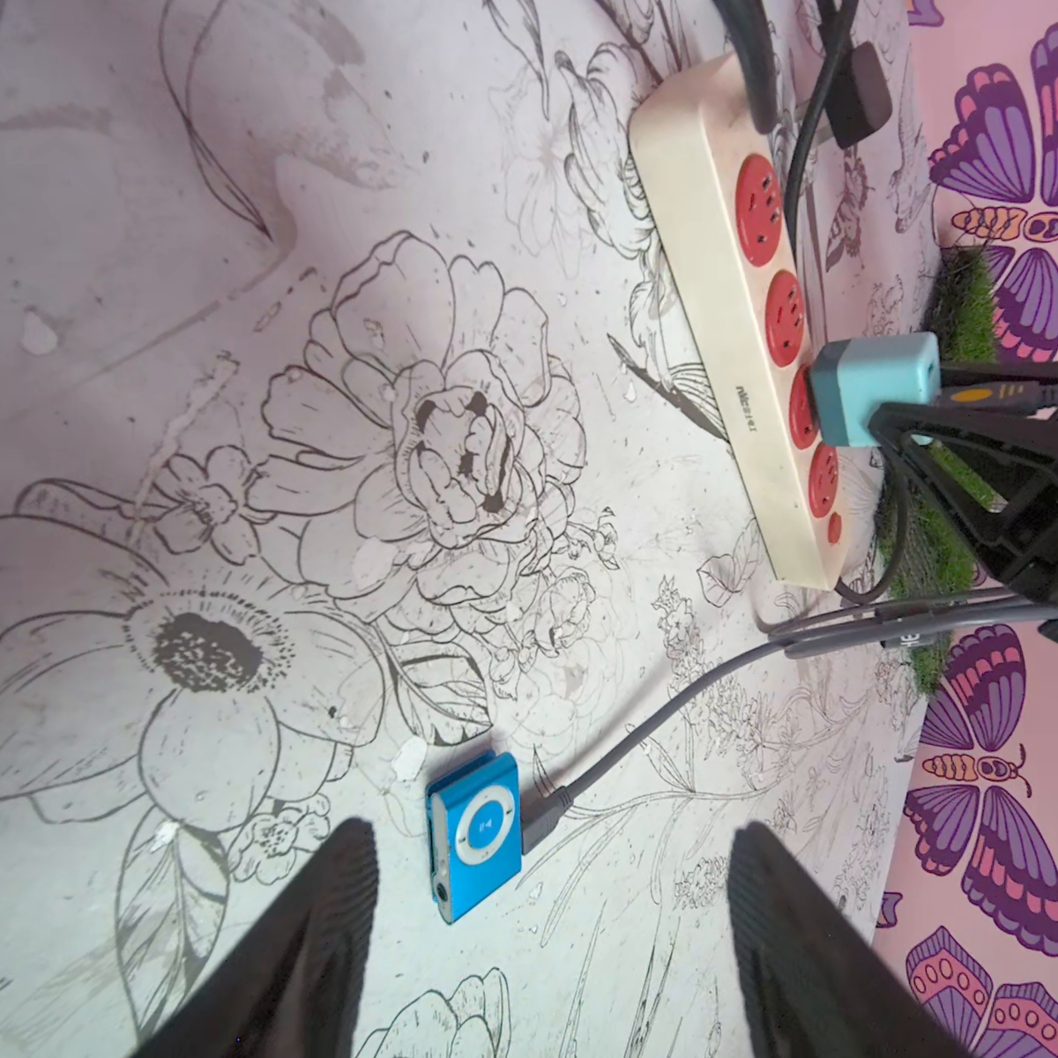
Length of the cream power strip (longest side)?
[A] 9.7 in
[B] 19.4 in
A
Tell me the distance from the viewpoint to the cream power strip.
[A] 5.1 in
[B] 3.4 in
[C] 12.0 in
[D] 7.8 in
D
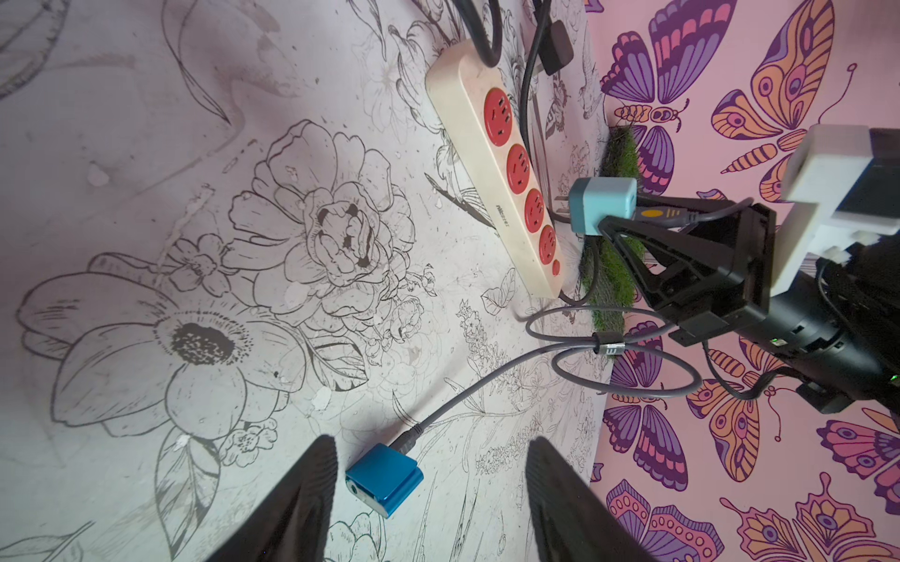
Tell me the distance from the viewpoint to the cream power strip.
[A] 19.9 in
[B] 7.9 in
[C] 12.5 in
B
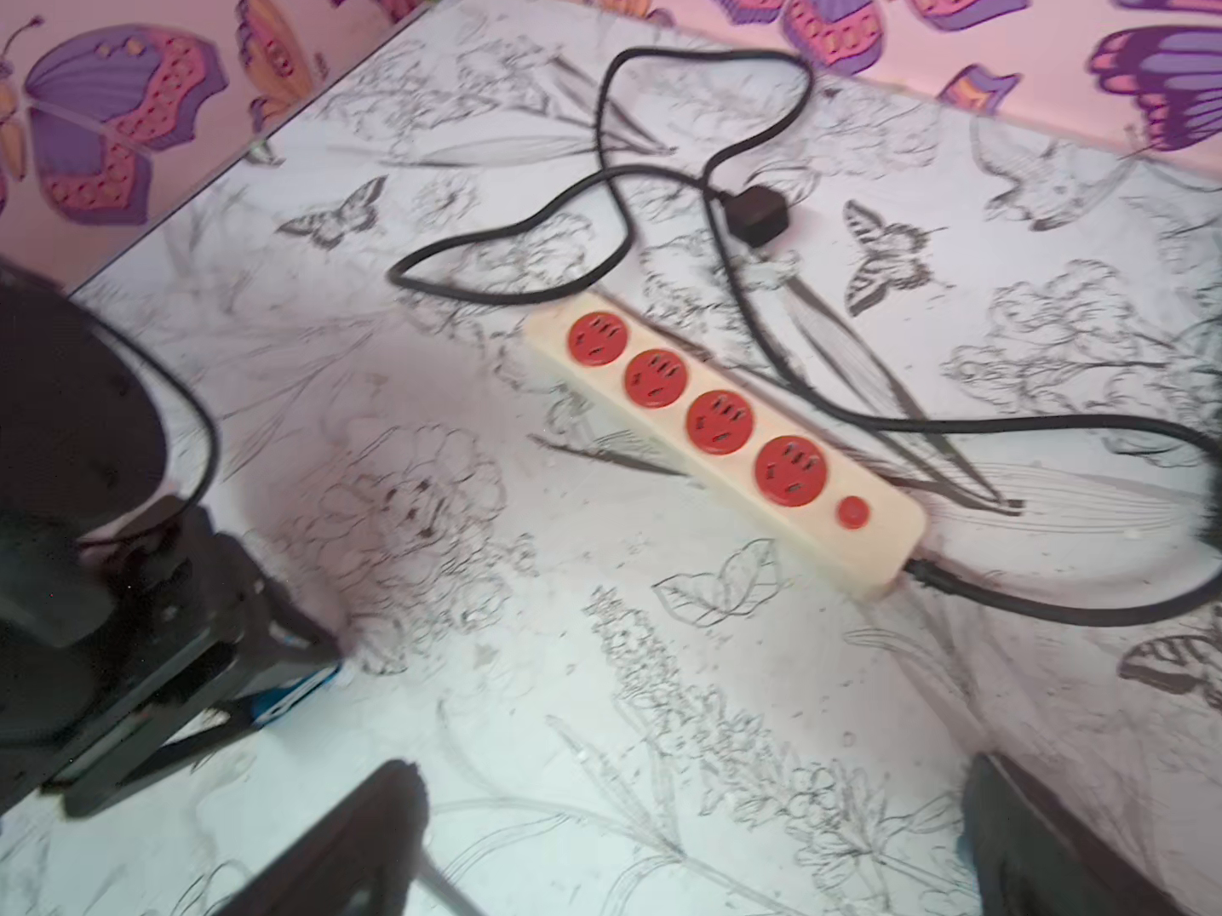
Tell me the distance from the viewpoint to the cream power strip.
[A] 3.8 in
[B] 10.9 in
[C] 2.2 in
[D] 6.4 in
B
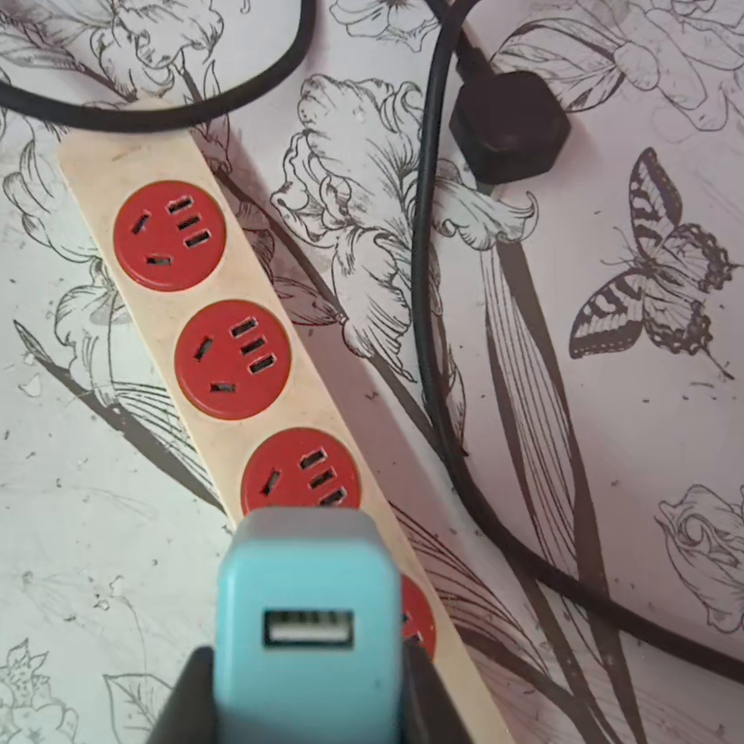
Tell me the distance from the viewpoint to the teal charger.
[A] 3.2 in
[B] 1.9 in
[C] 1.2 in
A
